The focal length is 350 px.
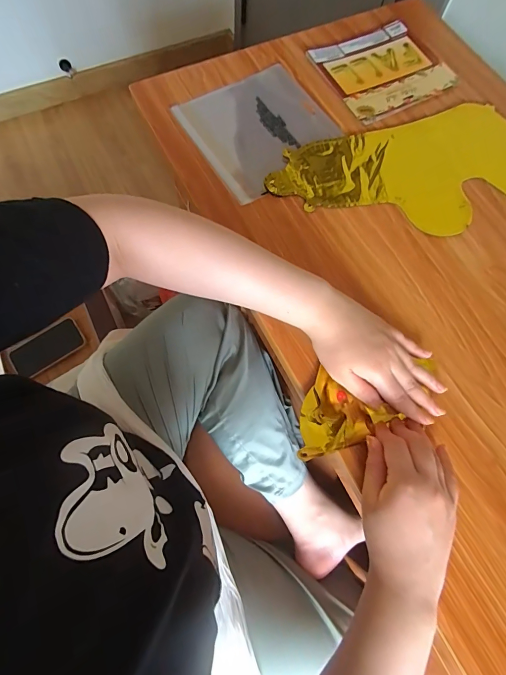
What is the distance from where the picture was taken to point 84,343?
726 millimetres

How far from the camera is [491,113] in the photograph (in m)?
0.524

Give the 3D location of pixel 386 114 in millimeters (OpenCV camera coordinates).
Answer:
(203, -338, 531)

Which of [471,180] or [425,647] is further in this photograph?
[471,180]

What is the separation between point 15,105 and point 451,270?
180.3 cm

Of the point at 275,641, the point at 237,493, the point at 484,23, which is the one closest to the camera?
the point at 275,641

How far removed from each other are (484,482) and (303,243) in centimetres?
34.4

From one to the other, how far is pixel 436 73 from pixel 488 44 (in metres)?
0.347

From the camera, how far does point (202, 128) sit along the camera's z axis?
1.764 feet

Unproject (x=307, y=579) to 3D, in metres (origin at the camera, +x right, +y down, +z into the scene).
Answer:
(0.085, 0.379, 0.549)

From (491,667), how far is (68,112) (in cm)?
194.2

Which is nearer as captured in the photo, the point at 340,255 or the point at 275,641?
the point at 340,255

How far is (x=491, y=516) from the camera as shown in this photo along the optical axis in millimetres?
366

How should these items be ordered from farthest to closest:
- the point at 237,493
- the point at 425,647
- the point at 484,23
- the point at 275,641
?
the point at 484,23 → the point at 237,493 → the point at 275,641 → the point at 425,647

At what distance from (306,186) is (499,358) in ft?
1.070

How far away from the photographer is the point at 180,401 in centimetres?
57.4

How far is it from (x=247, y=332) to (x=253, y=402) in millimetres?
120

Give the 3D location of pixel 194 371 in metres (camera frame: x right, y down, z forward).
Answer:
(-0.095, 0.055, 0.570)

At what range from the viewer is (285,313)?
363mm

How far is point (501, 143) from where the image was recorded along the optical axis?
0.510 meters

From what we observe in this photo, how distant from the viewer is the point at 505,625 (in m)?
0.333

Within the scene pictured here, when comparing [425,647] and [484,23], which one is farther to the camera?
[484,23]

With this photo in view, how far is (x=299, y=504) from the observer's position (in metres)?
0.585
